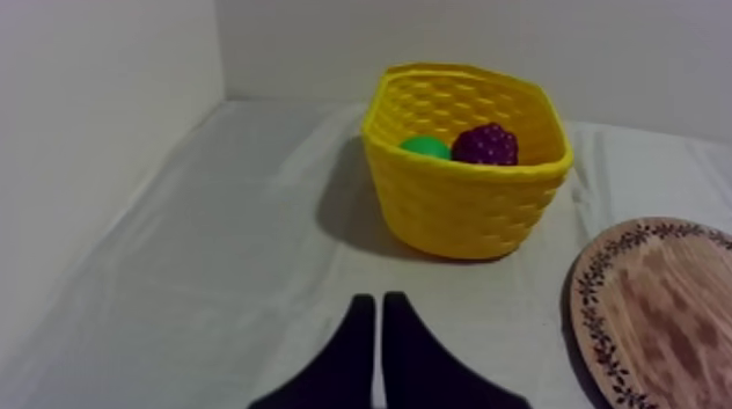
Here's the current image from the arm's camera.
- Need depth of the grapes @ (485, 144) from the camera. Measure in millimetres. Roughly is fine. Write numbers in words.
- Four hundred thirty-five millimetres.
- Could you check if the basket @ (466, 210) is closer to the camera than 200 millimetres?
- Nope.
- How much distance lies between the basket @ (466, 210) and the grapes @ (485, 144), point to point? Measure in millimetres. Roughly is fine. Write numbers in words.
- One hundred ten millimetres.
